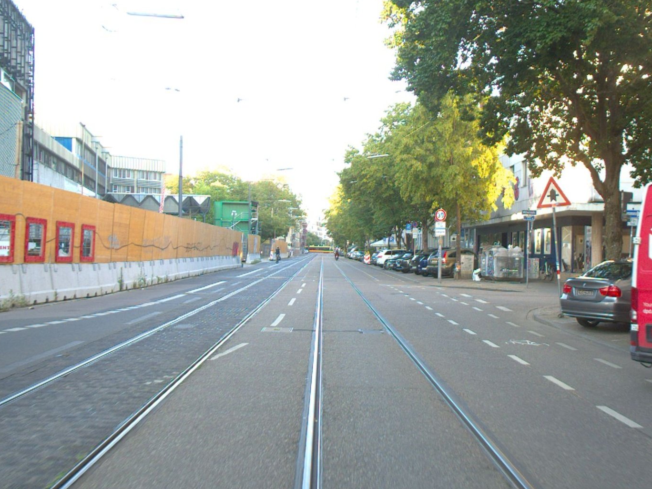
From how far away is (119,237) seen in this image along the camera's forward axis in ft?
92.3

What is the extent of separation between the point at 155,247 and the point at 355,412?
2766cm

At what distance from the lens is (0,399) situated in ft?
24.0

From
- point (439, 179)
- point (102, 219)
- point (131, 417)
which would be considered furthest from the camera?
point (439, 179)

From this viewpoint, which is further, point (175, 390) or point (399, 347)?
point (399, 347)

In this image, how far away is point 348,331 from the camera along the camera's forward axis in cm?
1405

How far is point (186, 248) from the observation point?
137 ft

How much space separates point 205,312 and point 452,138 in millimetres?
25787

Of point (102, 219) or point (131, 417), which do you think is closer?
point (131, 417)

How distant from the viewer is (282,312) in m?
17.8

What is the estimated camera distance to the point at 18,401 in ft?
24.3

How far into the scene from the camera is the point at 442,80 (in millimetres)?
20823

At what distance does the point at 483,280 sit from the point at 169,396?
29.3m

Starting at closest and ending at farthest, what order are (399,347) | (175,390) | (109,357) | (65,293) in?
(175,390), (109,357), (399,347), (65,293)

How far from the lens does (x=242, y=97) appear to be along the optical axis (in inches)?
844

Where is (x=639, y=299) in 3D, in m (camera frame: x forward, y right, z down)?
(9.56, 3.91, 0.65)

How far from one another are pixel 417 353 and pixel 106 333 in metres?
5.43

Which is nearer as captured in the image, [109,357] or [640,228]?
[640,228]

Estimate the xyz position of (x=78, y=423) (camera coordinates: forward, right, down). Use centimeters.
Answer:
(647, -208, 144)

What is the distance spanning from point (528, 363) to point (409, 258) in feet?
148

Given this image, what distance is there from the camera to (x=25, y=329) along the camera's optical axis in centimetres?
1354

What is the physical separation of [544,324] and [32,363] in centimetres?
1080

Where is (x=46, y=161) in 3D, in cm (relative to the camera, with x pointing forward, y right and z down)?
(7789, -2812, -792)
